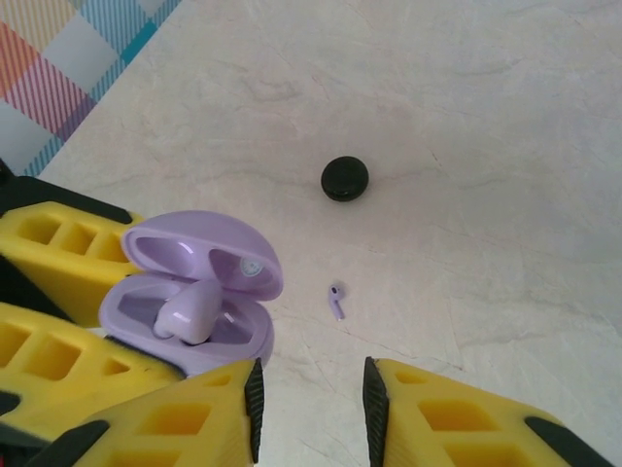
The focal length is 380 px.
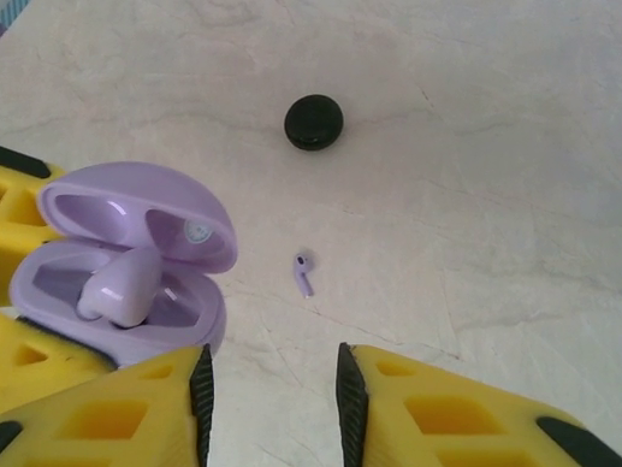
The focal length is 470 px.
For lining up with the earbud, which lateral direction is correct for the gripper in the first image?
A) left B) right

A

